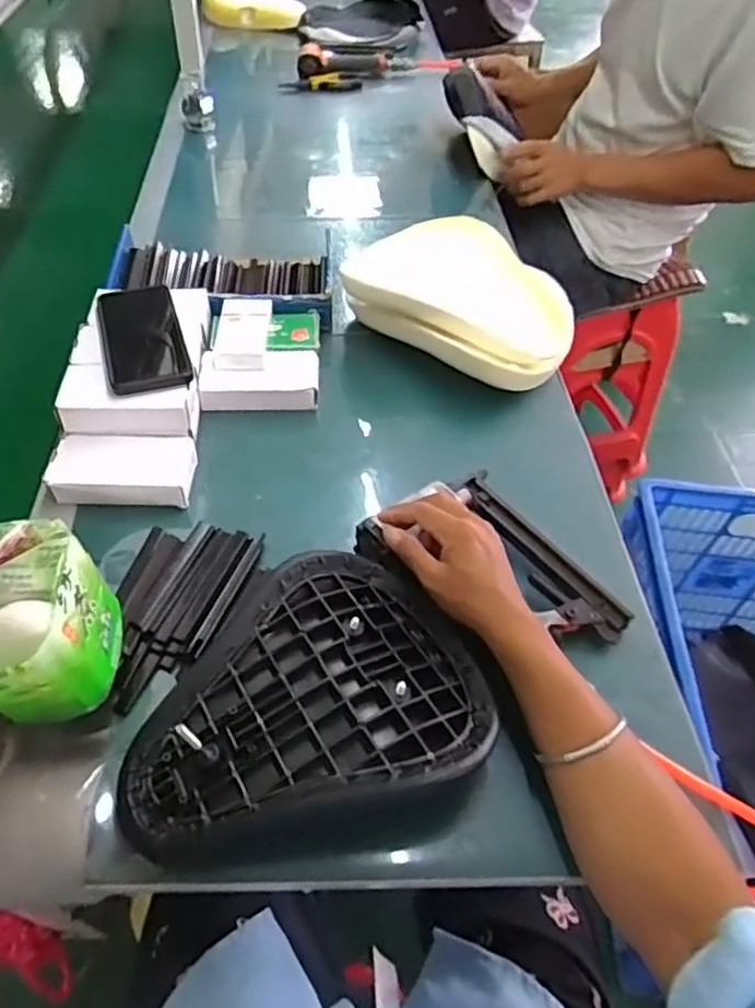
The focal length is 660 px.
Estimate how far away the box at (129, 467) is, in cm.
61.6
